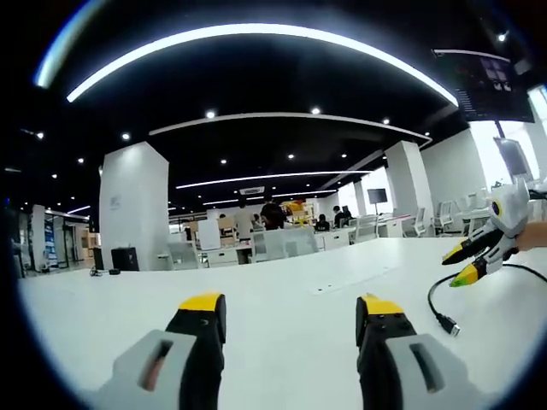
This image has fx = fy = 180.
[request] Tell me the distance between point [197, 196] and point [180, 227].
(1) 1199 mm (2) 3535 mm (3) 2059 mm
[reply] 1
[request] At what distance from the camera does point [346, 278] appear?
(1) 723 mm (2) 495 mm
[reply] 2
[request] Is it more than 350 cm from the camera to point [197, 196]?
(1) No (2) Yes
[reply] 2
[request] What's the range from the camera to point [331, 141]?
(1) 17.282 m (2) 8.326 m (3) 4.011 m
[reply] 3
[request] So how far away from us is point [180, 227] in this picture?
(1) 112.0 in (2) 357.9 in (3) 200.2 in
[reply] 3
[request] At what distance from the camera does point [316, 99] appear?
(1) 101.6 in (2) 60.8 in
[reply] 1
